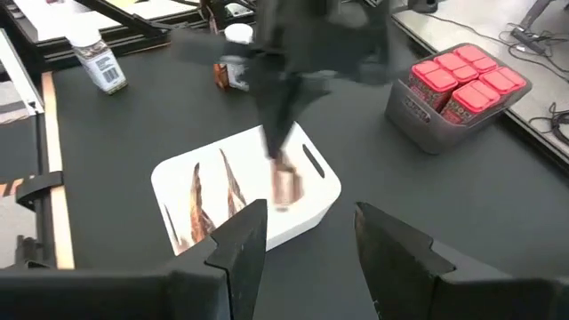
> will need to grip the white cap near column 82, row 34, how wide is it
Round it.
Something like 5 cm.
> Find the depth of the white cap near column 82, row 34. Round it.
About 44 cm.
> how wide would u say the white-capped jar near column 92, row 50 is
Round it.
I'd say 5 cm.
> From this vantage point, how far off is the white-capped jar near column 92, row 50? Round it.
Looks like 45 cm.
